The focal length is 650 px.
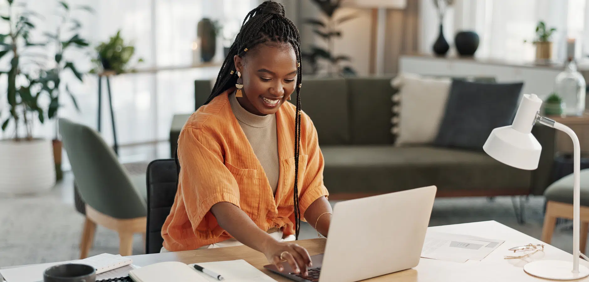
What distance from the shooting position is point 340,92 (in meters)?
3.60

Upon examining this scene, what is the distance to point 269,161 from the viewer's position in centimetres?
152

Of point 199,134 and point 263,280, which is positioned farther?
point 199,134

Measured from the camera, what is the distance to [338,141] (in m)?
3.62

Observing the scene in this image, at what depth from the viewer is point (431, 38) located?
18.5 feet

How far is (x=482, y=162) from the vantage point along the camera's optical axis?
3.27 metres

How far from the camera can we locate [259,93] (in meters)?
1.41

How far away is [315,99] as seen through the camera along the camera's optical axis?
11.6 feet

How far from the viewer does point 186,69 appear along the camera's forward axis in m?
5.23

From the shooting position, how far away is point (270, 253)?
1.20 metres

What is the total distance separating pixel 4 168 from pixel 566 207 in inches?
124

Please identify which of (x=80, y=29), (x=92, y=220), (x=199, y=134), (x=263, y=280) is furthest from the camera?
(x=80, y=29)

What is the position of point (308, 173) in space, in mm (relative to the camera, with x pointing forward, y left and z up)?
(1590, -35, -80)

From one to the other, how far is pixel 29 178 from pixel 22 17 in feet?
3.19

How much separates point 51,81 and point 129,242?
6.17 feet

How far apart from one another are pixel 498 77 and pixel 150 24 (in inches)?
110

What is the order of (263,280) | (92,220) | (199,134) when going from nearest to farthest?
(263,280) < (199,134) < (92,220)

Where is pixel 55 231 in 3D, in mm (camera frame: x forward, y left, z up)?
(3293, 1208, -458)

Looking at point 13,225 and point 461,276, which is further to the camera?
point 13,225

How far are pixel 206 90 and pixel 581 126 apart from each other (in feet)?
6.51

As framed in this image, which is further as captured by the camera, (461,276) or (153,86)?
(153,86)

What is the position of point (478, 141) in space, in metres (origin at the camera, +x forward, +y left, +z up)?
(3.40, -0.96, 0.00)

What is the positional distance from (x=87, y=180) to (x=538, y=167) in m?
2.16
